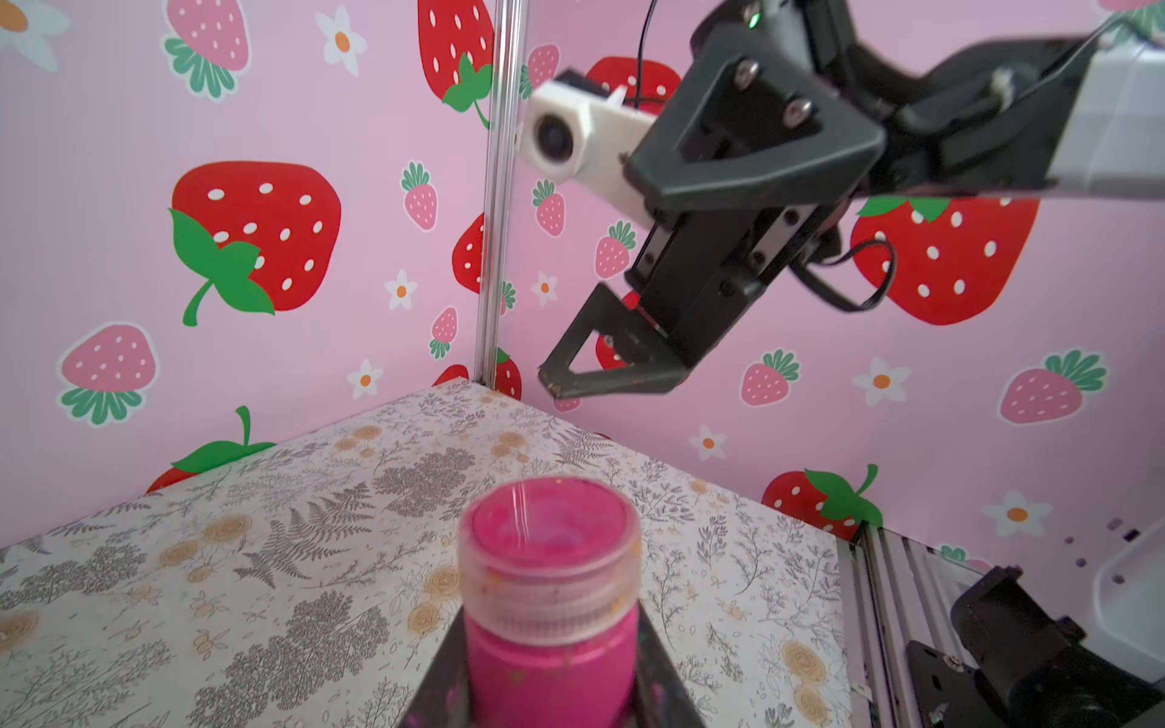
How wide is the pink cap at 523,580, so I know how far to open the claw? around 31 millimetres
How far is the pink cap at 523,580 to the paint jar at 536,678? around 16 millimetres
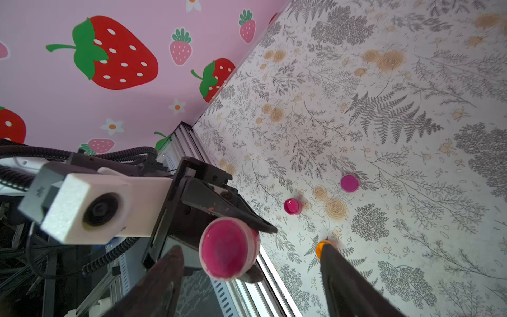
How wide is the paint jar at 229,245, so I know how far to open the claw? around 35 millimetres
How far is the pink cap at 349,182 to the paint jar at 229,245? around 319 millimetres
